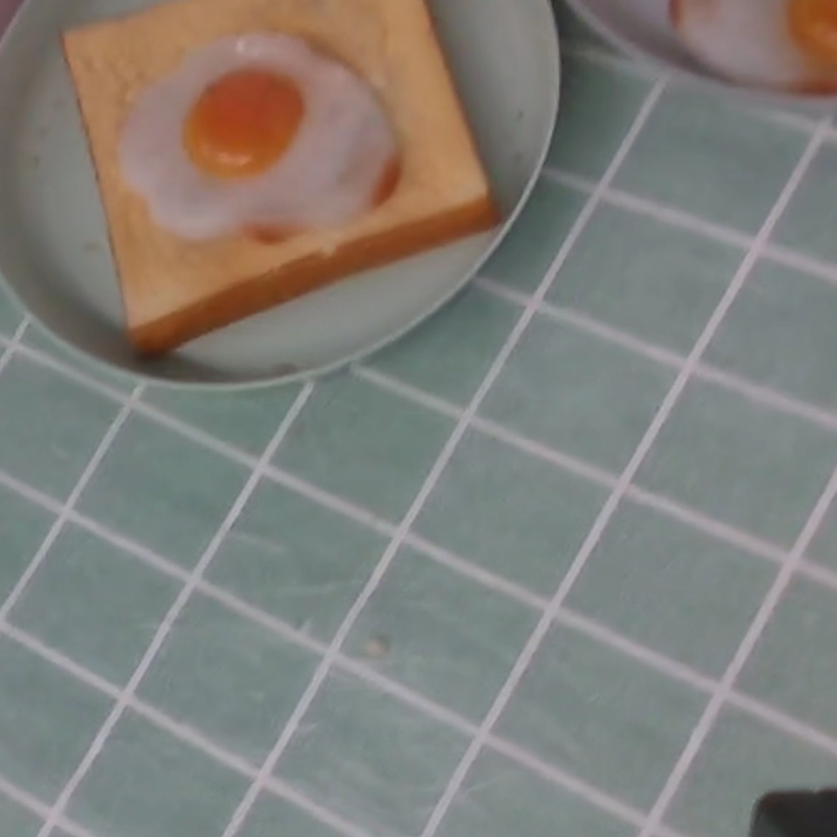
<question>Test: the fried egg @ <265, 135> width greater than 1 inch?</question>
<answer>yes</answer>
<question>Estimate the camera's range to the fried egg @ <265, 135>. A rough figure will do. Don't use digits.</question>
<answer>eighteen inches</answer>
